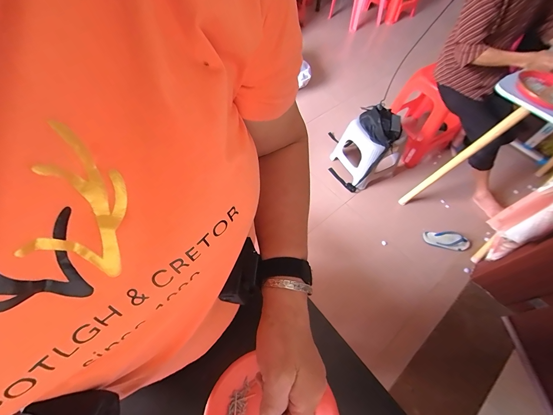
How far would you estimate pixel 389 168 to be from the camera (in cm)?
161.3

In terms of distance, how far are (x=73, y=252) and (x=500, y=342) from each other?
5.220 ft

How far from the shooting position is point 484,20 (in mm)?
1052

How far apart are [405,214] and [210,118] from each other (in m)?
1.582

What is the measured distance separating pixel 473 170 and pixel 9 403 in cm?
184.3

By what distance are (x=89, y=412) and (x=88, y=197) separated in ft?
0.612

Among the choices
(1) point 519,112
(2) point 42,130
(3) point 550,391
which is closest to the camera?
(2) point 42,130

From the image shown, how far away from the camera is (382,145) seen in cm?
136.5

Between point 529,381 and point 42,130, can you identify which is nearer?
point 42,130

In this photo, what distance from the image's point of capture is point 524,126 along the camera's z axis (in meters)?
1.984

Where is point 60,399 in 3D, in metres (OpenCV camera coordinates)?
(-0.170, 0.151, 0.212)

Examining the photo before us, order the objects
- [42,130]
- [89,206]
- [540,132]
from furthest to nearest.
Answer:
[540,132] → [89,206] → [42,130]

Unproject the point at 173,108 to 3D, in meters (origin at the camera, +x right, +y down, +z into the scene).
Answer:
(-0.050, -0.048, 0.131)

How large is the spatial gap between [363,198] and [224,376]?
53.47 inches

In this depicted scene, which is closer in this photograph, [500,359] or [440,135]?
[500,359]

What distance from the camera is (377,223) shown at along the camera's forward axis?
1510 mm

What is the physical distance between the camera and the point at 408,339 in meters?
1.159

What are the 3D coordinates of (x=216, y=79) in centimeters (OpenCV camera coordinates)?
(-3.3, -7.0, 14.7)

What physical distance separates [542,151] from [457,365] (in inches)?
65.56

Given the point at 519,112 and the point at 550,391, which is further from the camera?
the point at 550,391

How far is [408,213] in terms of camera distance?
4.990 feet

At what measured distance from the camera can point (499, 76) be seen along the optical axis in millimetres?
1161

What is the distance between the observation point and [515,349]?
3.708 ft
